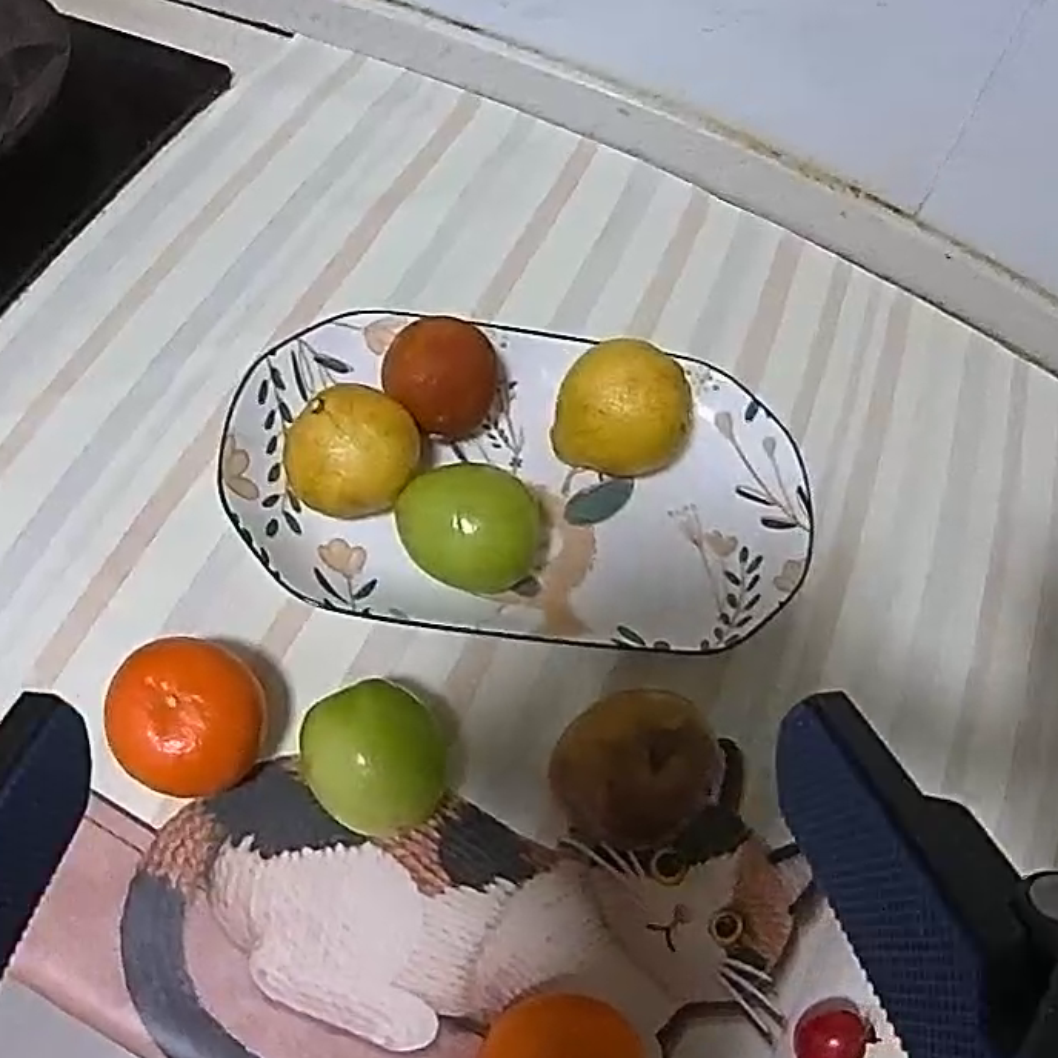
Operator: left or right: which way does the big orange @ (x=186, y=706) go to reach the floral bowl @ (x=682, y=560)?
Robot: right
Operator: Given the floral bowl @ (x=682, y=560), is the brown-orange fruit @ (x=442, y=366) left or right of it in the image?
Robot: left
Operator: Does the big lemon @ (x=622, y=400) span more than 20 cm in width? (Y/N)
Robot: N.
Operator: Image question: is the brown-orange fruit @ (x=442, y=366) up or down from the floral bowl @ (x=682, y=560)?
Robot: up
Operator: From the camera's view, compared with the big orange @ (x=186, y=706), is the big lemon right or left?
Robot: right
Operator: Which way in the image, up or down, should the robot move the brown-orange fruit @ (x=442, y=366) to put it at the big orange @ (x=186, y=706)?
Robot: down
